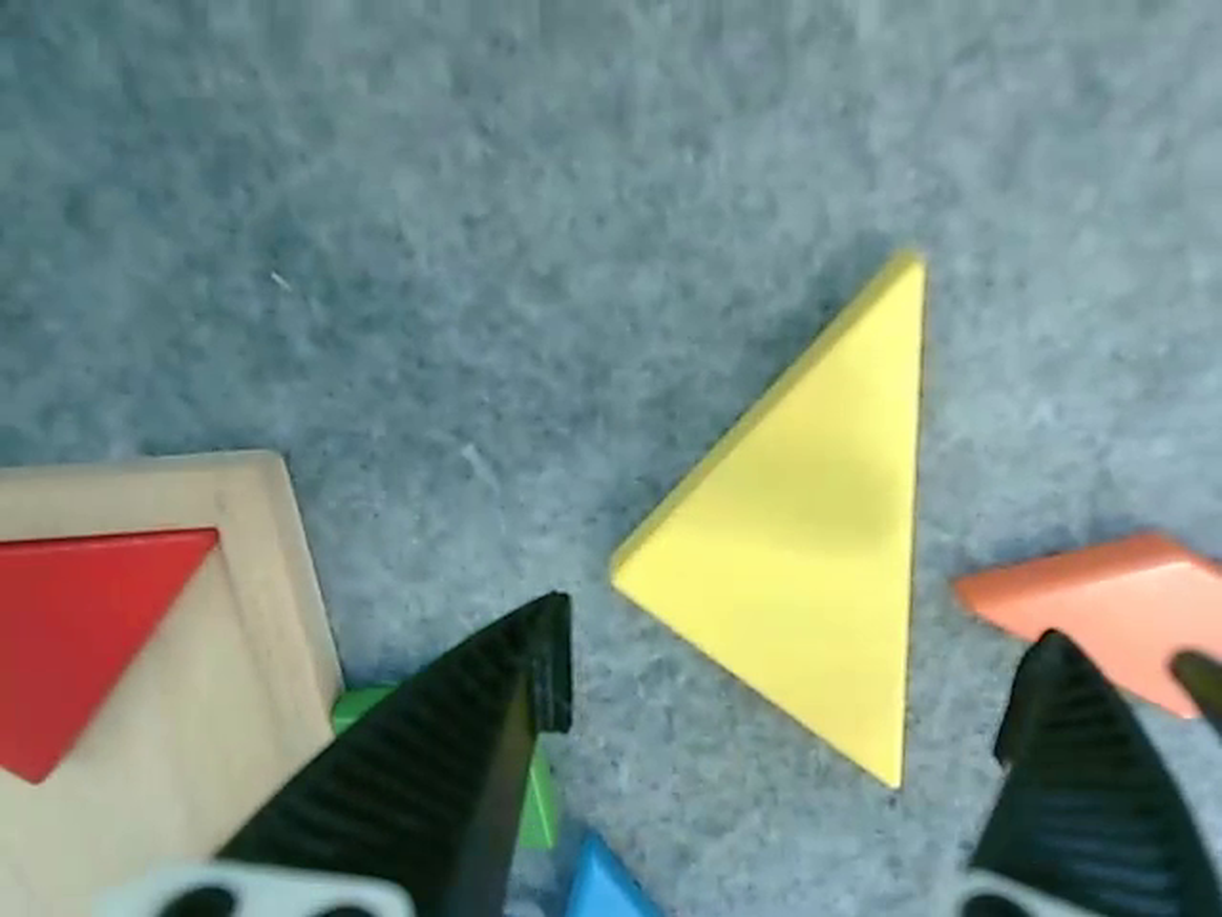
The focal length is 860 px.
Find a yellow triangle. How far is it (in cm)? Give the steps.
Location: (812, 537)
Edges: (656, 509), (914, 521)
Apparent size = √((914 - 656)² + (521 - 509)²) = 258 px
Physical size ≈ 4.2 cm
Distance = focal length × physical size / apparent size = 860 × 4.2 / 258 = 14.0 cm
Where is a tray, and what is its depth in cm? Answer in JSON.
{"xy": [289, 554], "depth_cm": 14.6}
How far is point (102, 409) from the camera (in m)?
0.14
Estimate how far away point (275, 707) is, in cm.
15.6
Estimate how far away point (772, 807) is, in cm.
17.3
